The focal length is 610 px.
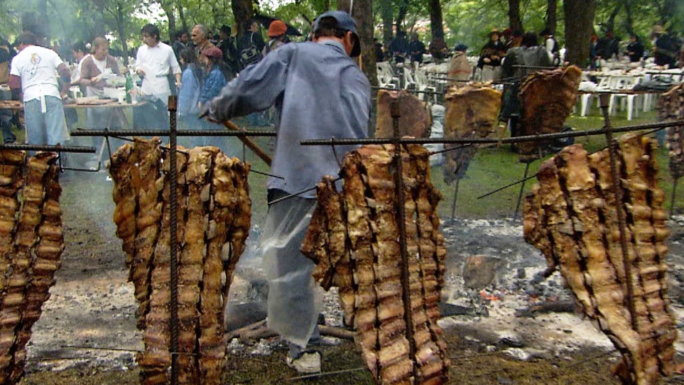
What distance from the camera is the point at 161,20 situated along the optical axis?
127ft

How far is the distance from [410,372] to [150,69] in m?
8.09

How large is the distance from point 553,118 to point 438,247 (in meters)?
3.59

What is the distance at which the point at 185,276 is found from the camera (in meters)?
2.69

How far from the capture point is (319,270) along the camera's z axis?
2.78 metres

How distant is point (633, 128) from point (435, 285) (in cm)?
108

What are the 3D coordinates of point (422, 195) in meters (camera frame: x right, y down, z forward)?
(0.37, 0.01, 2.94)

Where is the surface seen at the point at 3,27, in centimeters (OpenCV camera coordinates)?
(-1506, -735, 2558)

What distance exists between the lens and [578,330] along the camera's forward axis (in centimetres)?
479

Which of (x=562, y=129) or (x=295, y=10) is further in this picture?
(x=295, y=10)

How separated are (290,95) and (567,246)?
1833 millimetres

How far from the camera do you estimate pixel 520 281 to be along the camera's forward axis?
557 centimetres

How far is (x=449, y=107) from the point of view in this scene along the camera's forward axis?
234 inches

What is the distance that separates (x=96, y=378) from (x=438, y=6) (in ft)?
71.0

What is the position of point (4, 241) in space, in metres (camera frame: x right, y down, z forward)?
(-1.47, 0.21, 2.53)

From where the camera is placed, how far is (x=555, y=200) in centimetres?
292

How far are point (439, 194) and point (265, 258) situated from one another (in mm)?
1492

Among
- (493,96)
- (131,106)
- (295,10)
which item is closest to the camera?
(493,96)

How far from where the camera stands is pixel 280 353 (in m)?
4.34

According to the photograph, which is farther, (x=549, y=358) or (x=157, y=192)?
(x=549, y=358)

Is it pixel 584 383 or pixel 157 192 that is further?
pixel 584 383

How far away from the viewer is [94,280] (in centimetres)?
545

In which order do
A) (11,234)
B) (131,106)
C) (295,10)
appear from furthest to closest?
(295,10) → (131,106) → (11,234)
